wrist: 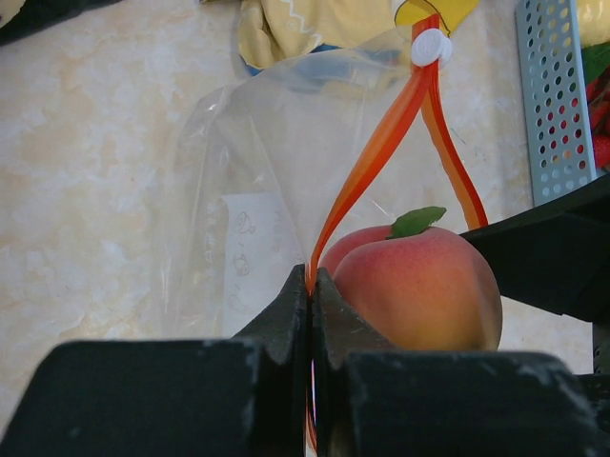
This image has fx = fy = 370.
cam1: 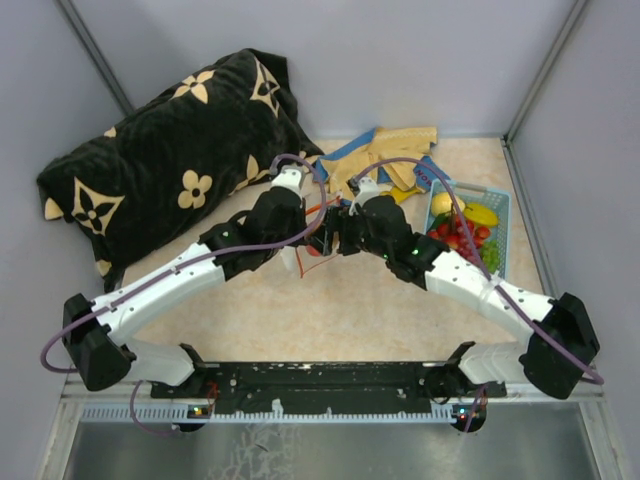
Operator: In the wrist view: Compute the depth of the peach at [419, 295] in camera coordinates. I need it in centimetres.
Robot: approximately 12.3 centimetres
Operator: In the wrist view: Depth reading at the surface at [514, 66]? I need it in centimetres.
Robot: approximately 41.5 centimetres
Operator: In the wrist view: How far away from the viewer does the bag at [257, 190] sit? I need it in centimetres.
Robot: approximately 35.9 centimetres
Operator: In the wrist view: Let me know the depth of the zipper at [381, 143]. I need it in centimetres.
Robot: approximately 13.7 centimetres
